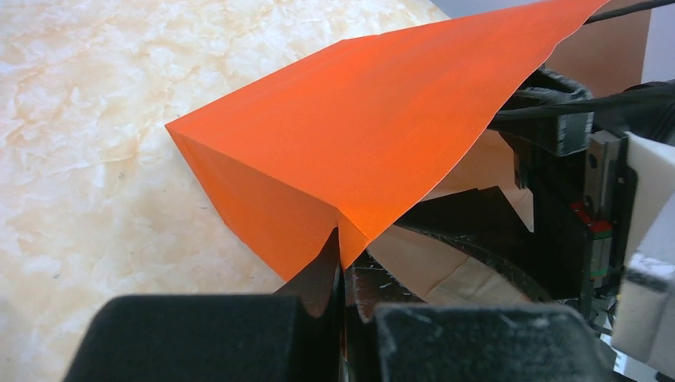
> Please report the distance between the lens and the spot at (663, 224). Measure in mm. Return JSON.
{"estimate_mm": 96}
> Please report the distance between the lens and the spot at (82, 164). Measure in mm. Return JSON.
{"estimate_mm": 335}
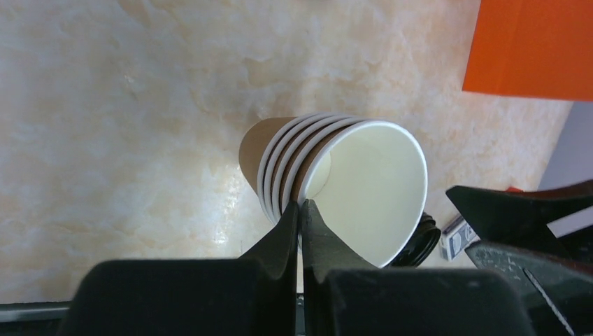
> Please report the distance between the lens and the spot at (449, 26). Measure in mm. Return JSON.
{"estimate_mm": 418}
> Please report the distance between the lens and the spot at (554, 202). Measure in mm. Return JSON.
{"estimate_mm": 246}
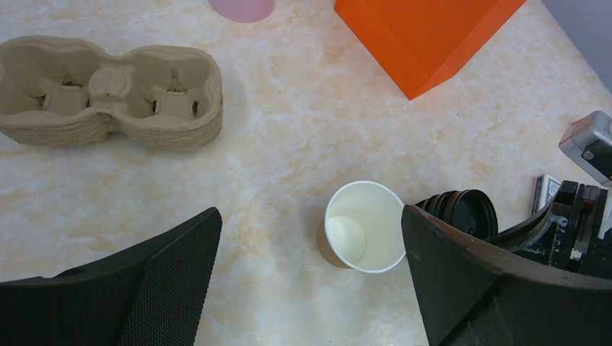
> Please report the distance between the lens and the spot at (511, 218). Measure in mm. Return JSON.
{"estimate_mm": 446}
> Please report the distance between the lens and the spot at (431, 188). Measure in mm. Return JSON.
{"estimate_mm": 436}
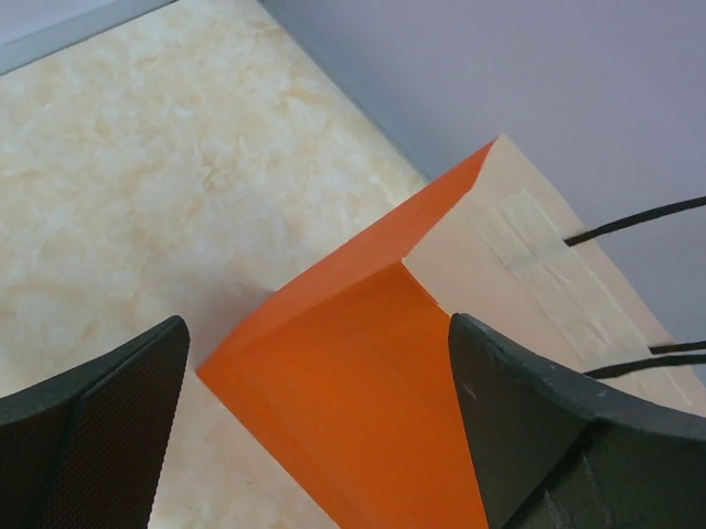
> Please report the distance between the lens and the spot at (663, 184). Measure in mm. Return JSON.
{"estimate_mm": 555}
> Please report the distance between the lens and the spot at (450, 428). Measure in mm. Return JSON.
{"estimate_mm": 225}
